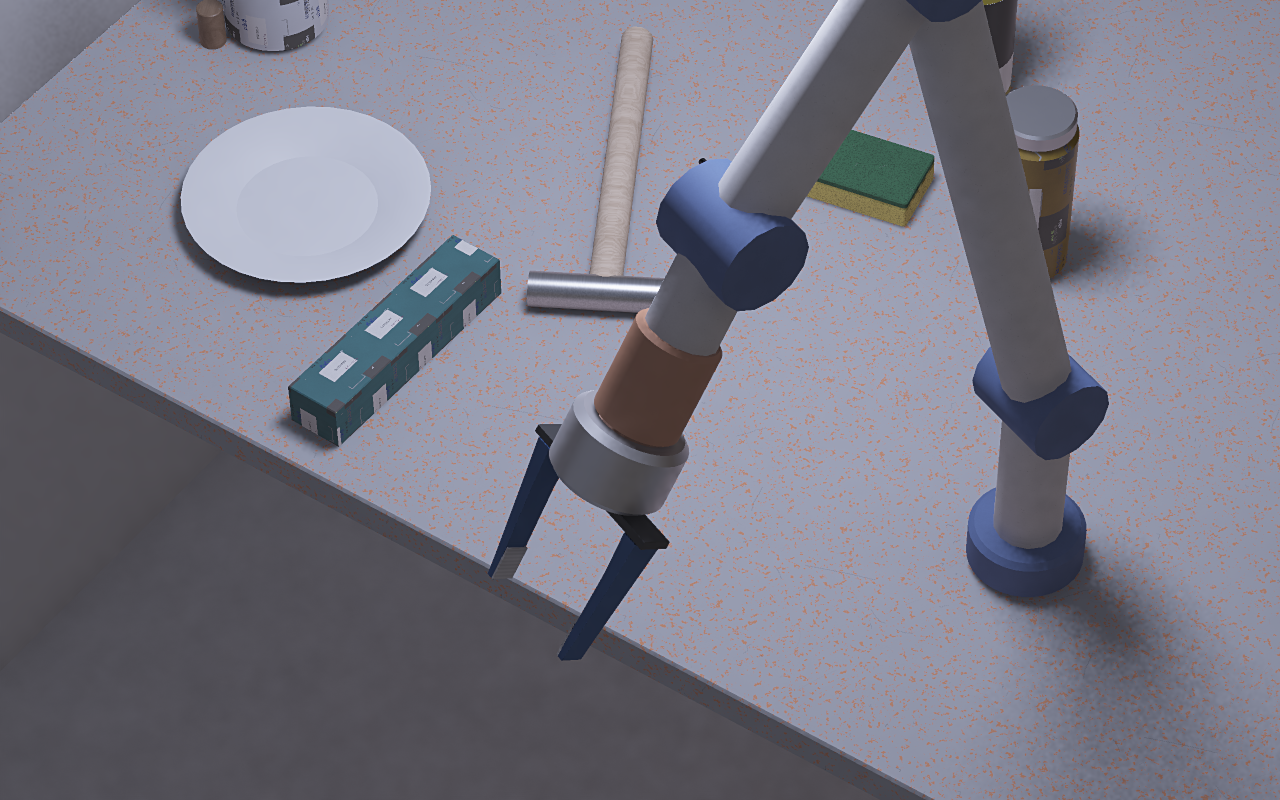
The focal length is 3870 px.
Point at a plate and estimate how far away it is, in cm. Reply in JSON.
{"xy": [305, 194], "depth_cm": 290.9}
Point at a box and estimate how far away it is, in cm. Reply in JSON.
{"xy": [394, 340], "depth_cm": 276.2}
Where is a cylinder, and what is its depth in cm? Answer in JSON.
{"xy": [211, 24], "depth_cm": 300.5}
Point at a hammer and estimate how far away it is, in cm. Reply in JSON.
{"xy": [612, 203], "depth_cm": 286.9}
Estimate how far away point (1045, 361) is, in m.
2.479
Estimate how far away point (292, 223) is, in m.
2.889
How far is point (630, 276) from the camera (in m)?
2.820
